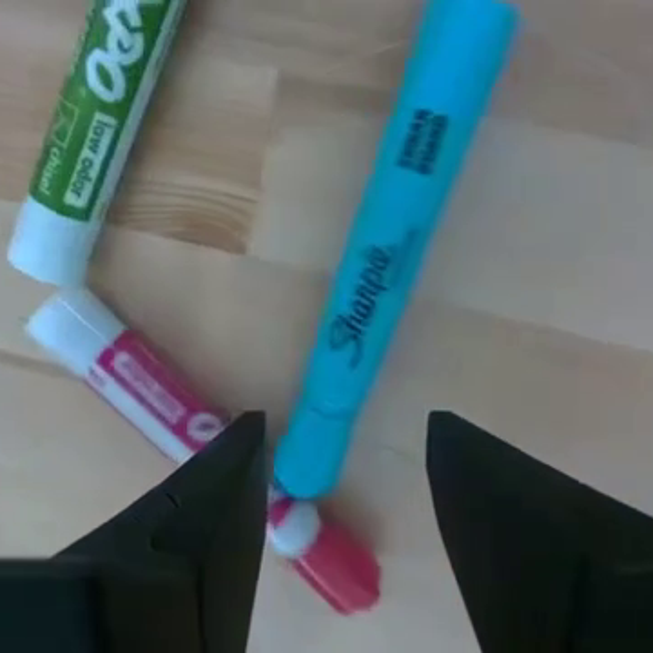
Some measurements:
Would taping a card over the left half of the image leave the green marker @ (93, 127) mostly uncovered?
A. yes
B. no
B.
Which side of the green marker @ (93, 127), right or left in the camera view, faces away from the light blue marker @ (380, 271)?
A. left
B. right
A.
